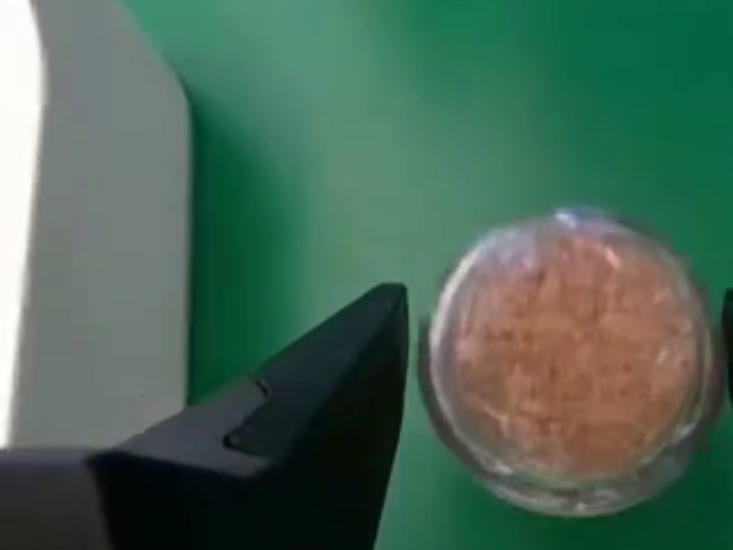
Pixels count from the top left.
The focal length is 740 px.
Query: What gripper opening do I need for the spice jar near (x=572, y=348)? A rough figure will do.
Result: 35 mm wide.
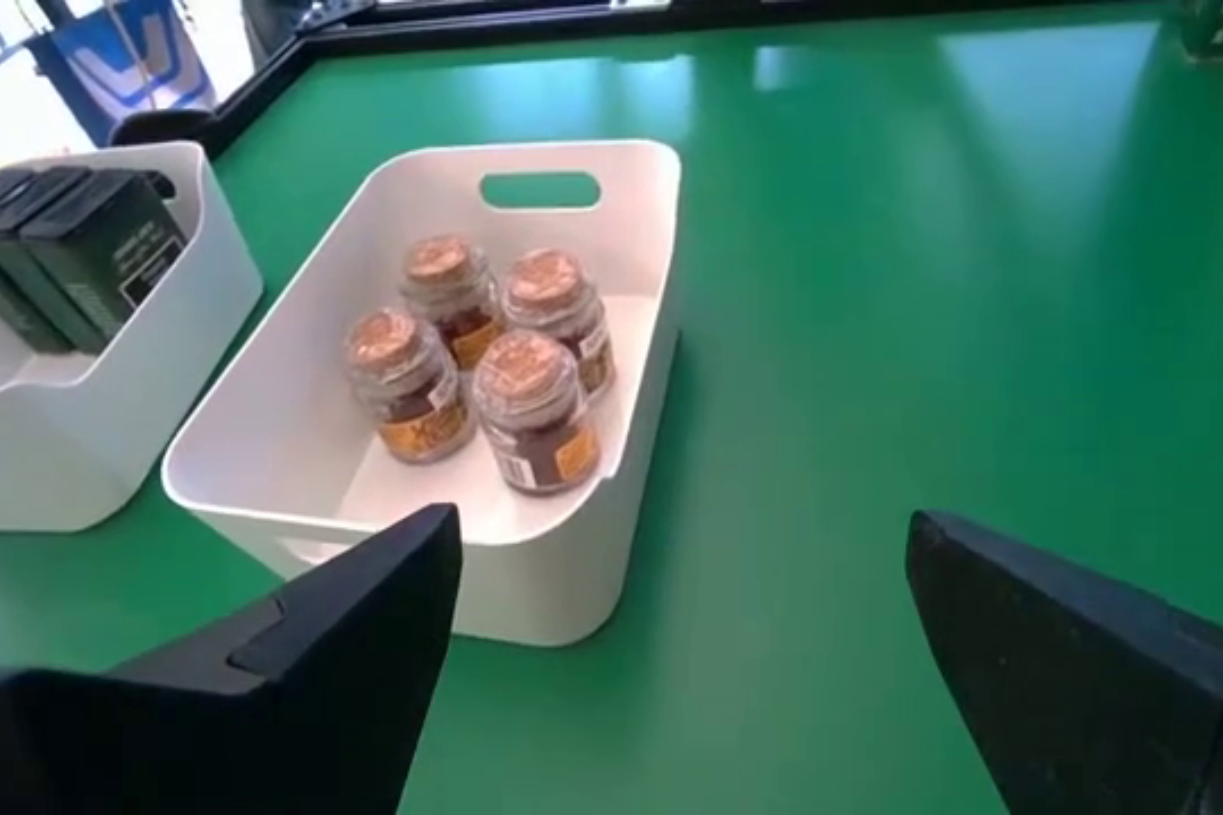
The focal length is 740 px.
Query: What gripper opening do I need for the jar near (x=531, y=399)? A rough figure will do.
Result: 37 mm wide.
